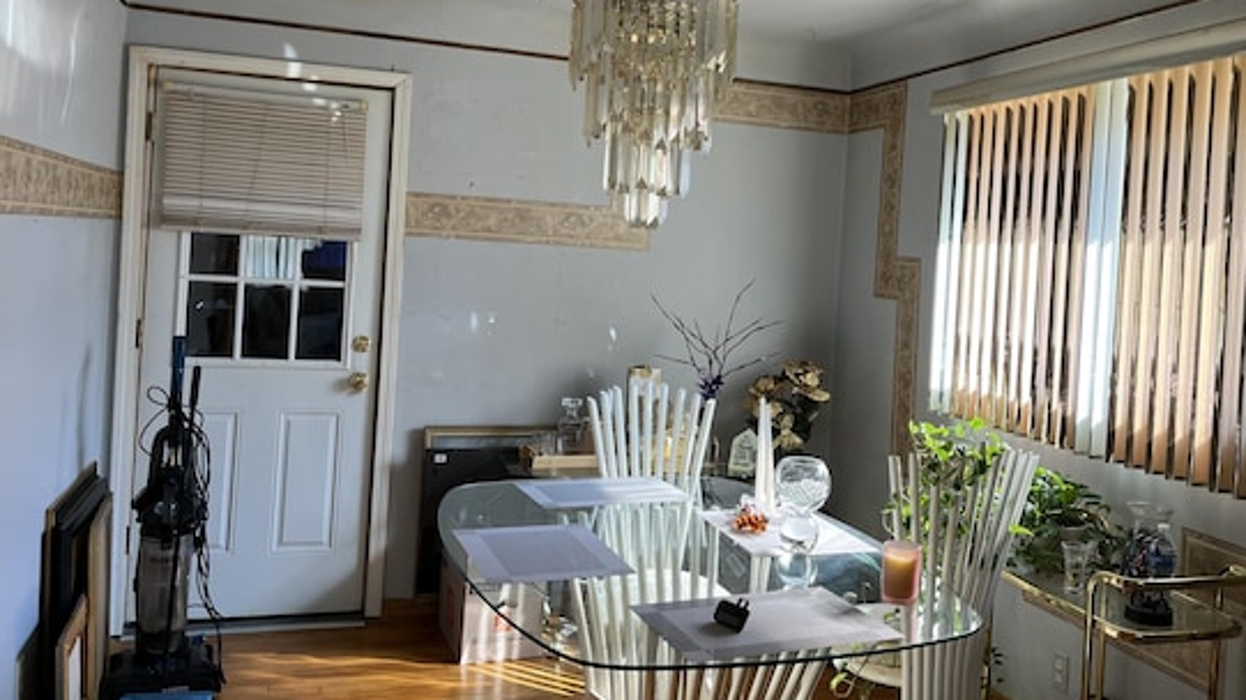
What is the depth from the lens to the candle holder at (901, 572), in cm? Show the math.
Edge pixels: (903, 540), (899, 605)
True span parallel to the image plane: about 13.7 cm
Span in pixels = sqrt((903 - 899)^2 + (605 - 540)^2) = 65 px
Focal length: about 1170 px
Distance = focal length * true span / span in pixels = 1170 * 13.7 / 65 = 246.6 cm
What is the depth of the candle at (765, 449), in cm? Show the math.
Edge pixels: (764, 397), (764, 513)
True span parallel to the image plane: about 30.4 cm
Span in pixels = 513 - 397 = 116 px
Distance = focal length * true span / span in pixels = 1170 * 30.4 / 116 = 306.6 cm
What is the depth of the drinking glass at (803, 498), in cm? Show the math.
Edge pixels: (805, 455), (800, 551)
True span parallel to the image plane: about 24.6 cm
Span in pixels = sqrt((805 - 800)^2 + (551 - 455)^2) = 96 px
Distance = focal length * true span / span in pixels = 1170 * 24.6 / 96 = 299.8 cm
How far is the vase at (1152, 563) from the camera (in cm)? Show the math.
Edge pixels: (1154, 504), (1146, 626)
True span parallel to the image plane: about 31.8 cm
Span in pixels = sqrt((1154 - 1146)^2 + (626 - 504)^2) = 122 px
Distance = focal length * true span / span in pixels = 1170 * 31.8 / 122 = 305.0 cm
